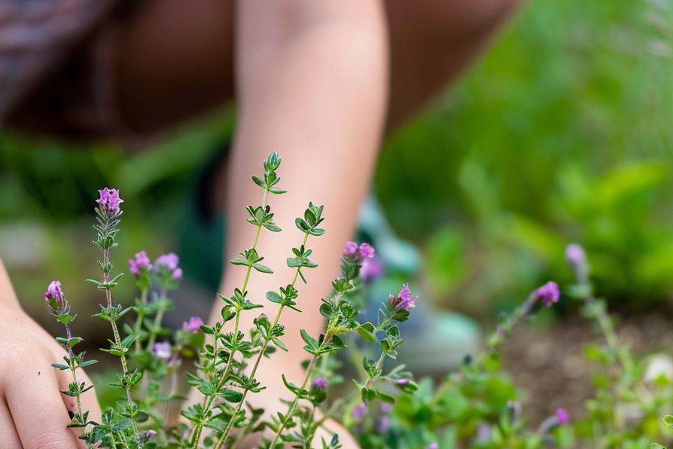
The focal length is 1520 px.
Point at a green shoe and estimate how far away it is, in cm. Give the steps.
Pixel: (424, 322)
Opposite edges: (361, 204), (454, 368)
Size in the image = √((454 − 361)² + (368 − 204)²) = 189 px
Physical size ≈ 12.0 cm
Distance from the camera = focal length × physical size ÷ size in the image = 1520 × 12.0 ÷ 189 = 96.5 cm
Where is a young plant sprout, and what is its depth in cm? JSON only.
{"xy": [223, 384], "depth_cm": 54.8}
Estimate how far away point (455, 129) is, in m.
1.355
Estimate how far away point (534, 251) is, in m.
1.061
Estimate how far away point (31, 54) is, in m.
1.038
